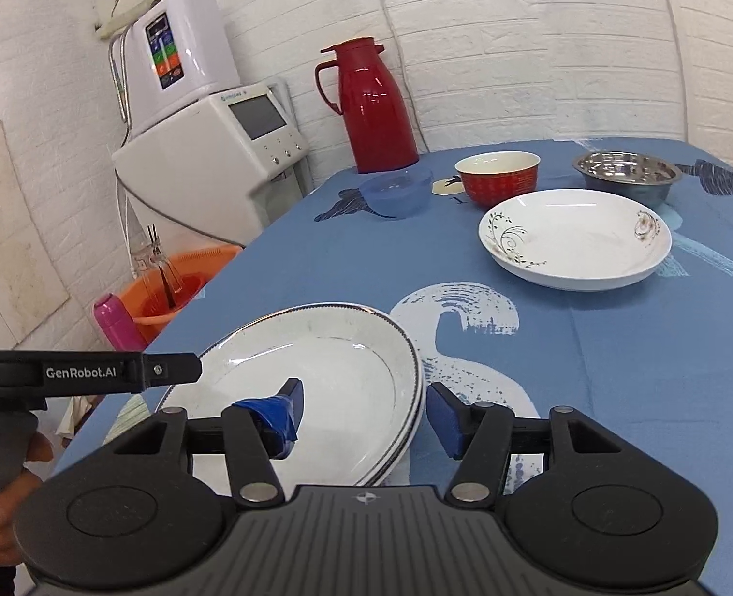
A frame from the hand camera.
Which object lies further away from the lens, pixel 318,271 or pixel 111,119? pixel 111,119
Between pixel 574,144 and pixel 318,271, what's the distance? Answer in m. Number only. 0.604
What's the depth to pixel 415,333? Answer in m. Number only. 0.265
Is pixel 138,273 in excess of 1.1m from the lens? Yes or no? No.
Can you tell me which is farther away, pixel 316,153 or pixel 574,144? pixel 316,153
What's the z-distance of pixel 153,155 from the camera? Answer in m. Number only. 0.694
